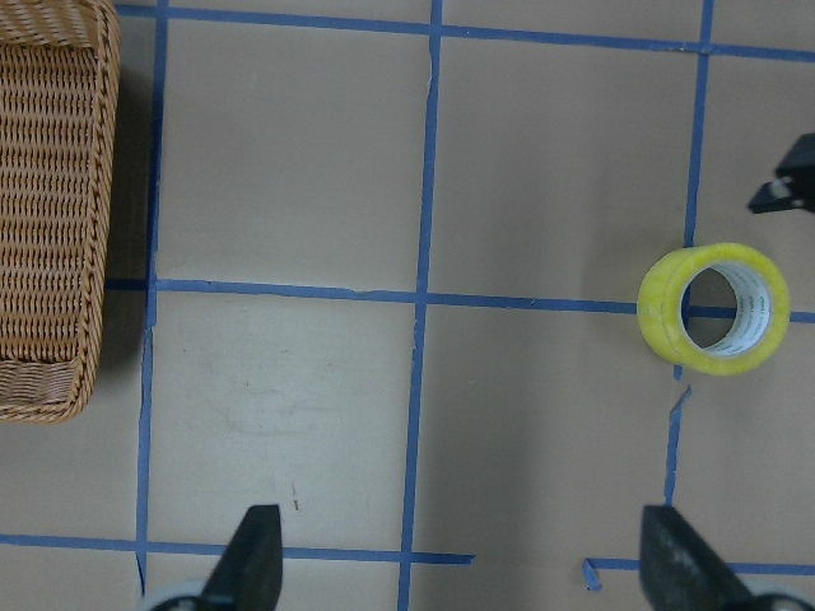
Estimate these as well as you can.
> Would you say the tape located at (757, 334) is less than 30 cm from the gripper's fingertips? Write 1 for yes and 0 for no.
0
